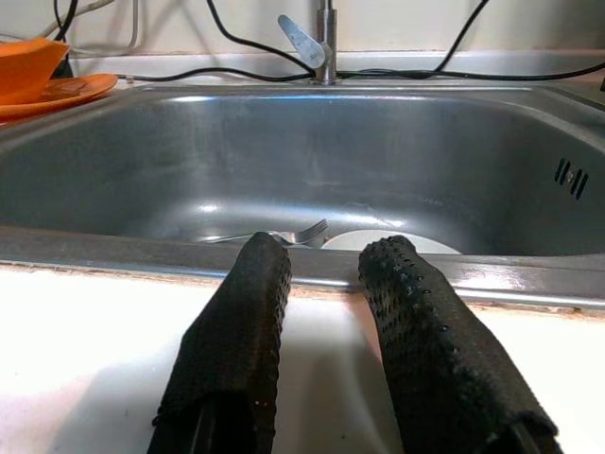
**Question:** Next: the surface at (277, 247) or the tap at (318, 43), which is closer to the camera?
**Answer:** It looks like the surface at (277, 247) is nearer.

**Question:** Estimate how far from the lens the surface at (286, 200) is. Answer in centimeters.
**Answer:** Depth: 53.0 cm.

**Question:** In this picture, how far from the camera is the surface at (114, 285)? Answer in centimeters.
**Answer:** Estimated at 12.8 cm.

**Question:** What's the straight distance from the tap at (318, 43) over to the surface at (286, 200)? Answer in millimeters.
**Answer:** Looks like 209 mm.

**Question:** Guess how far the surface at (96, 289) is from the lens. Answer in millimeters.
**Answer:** I'd say 127 mm.

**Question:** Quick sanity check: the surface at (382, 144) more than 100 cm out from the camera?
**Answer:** No

